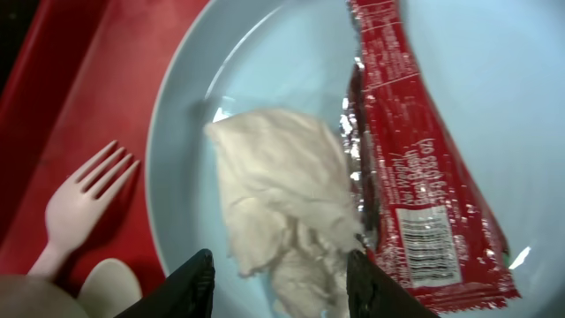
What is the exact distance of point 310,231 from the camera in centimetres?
10.3

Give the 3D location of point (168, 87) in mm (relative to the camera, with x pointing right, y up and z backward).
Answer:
(-41, 27, -106)

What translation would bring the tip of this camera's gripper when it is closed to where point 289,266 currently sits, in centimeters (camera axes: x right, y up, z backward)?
(0.4, -0.4, -0.9)

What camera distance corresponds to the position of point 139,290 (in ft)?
0.408

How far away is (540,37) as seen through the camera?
0.099 meters

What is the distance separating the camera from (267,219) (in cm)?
10.2

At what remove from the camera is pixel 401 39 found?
97 millimetres

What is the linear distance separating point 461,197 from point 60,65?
17.7 centimetres

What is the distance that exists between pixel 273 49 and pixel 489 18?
0.260 feet

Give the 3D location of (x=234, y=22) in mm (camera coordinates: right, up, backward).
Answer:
(-17, 51, -107)

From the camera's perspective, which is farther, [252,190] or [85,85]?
[85,85]

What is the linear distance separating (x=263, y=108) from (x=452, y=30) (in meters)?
0.077

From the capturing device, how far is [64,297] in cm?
12.1

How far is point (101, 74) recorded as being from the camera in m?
0.133

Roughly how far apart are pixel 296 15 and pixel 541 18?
3.33 inches

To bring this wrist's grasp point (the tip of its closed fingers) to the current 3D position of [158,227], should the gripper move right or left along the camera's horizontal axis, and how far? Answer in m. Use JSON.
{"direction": "left", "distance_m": 0.046}

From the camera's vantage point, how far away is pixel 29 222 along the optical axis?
13.8cm

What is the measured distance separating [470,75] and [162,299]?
124 mm

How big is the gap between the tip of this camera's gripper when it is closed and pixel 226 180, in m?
0.035

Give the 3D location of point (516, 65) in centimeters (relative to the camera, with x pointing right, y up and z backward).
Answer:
(8.6, 3.4, -10.3)

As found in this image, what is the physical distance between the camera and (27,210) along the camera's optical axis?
0.139 m

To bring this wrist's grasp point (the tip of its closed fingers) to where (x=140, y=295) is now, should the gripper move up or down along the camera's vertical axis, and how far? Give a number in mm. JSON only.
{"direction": "down", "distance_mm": 25}

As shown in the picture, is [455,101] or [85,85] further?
[85,85]

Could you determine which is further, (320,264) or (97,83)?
(97,83)
